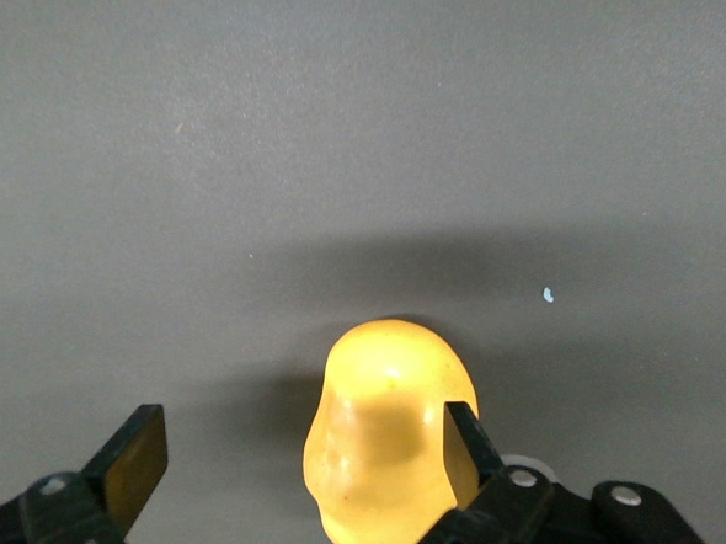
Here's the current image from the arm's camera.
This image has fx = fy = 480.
Q: How far off is the lumpy yellow-orange plastic potato from the hand's fingertips? Give it in mm.
A: 33 millimetres.
